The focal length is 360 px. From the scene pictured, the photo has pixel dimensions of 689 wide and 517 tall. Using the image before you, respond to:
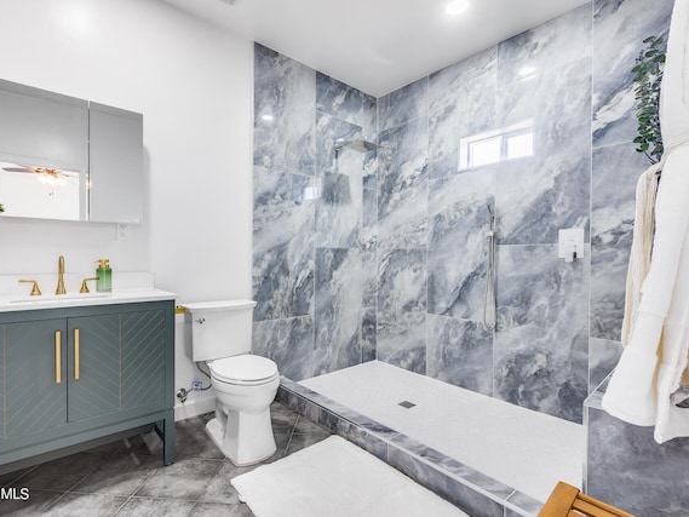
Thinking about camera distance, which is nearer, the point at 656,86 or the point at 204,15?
the point at 656,86

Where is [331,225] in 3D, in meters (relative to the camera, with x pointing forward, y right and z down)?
(3.06, -0.12, -0.28)

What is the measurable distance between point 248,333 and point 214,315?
10.5 inches

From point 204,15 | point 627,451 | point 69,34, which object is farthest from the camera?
point 204,15

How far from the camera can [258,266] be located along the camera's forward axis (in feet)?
8.47

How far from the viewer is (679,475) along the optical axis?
1.09 meters

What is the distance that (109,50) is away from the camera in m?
1.95

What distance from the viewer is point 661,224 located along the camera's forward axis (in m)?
0.89

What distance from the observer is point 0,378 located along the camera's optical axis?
4.42 feet

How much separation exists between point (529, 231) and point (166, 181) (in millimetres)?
2325

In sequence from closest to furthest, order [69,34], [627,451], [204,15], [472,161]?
[627,451] → [69,34] → [204,15] → [472,161]

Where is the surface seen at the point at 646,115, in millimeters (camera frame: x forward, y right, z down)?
(1710, 1377, -654)

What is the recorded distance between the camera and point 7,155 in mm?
1645

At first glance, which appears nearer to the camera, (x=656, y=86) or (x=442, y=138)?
(x=656, y=86)

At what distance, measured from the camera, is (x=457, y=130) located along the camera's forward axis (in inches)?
110

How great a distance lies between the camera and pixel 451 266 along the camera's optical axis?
2819 millimetres

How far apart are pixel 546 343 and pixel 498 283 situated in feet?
1.55

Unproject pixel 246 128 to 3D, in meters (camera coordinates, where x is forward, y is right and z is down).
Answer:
(2.53, -0.69, -0.91)

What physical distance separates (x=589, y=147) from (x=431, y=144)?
1096mm

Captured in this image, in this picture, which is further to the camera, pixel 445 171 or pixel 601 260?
pixel 445 171

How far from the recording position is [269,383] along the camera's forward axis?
182 centimetres

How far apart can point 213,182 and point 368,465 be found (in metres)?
1.91

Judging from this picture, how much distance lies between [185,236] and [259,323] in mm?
800
